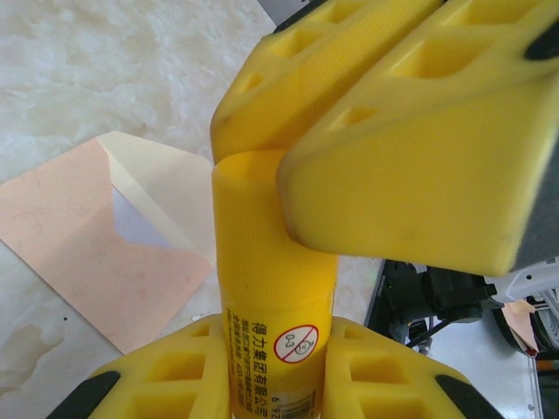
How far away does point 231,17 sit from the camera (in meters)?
0.525

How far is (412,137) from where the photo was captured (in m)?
0.046

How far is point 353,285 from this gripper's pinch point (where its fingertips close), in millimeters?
404

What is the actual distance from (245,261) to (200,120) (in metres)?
0.368

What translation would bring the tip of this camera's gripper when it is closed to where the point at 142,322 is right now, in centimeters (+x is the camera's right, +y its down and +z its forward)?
(-10.6, 5.5, 18.2)

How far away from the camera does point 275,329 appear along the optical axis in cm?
6.5

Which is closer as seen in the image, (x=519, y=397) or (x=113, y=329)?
(x=113, y=329)

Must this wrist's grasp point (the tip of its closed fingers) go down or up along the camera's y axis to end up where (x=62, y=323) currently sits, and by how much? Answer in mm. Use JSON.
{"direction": "down", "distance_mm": 44}

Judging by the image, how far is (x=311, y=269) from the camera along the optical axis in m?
0.061

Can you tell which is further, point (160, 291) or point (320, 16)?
point (160, 291)

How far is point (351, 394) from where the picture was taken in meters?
0.059

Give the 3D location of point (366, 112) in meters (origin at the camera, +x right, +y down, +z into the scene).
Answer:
(0.014, -0.015, 0.050)

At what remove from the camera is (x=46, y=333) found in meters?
0.232

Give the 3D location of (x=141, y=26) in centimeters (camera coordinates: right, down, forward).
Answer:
(-15.3, -21.4, 39.2)

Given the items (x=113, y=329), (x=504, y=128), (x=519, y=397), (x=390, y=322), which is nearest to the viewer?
(x=504, y=128)

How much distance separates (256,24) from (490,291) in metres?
0.518

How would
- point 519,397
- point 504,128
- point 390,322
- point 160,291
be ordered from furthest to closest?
point 519,397 → point 390,322 → point 160,291 → point 504,128

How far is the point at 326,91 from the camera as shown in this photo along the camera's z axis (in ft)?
0.202

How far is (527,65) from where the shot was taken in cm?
4.1

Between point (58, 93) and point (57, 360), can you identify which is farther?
point (58, 93)

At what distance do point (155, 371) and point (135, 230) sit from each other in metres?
0.254

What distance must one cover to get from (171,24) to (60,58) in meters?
0.164

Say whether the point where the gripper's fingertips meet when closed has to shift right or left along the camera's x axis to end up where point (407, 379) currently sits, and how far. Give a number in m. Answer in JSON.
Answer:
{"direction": "right", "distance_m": 0.024}

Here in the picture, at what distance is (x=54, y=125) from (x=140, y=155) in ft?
0.241

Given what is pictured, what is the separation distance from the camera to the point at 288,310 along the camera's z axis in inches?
2.49

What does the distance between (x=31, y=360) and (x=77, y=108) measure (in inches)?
8.19

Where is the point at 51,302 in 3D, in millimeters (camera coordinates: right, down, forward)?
(-157, 64, 241)
